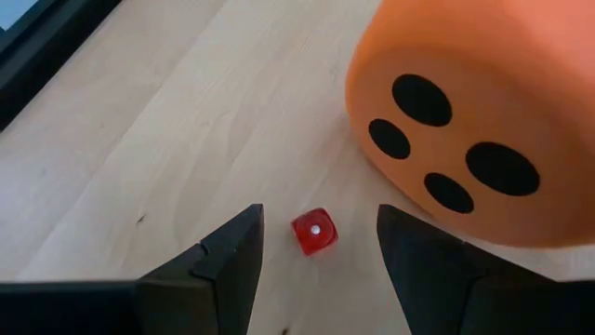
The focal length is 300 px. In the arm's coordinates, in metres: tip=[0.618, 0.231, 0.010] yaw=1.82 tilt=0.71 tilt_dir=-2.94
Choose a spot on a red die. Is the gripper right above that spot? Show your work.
Red die: pixel (314, 229)
Where the gripper would land: (324, 217)
Offset right in the image ~ -0.004 m
Offset up in the image ~ -0.004 m
Image right, in the arm's axes = (cos(yaw), sin(yaw)) = (cos(1.82), sin(1.82)) = (-0.247, 0.969)
Image up, in the arm's axes = (-sin(yaw), cos(yaw)) = (-0.969, -0.247)
Move = offset right * image right + offset up * image up = -0.004 * (-0.247, 0.969) + (-0.004) * (-0.969, -0.247) = (0.005, -0.003) m
Target = tip + move = (0.618, 0.231) + (0.005, -0.003) = (0.623, 0.228) m
Length of the move = sqrt(0.005**2 + (-0.003)**2) = 0.006 m
Lined up (within 0.02 m)? 0.006 < 0.02, so yes
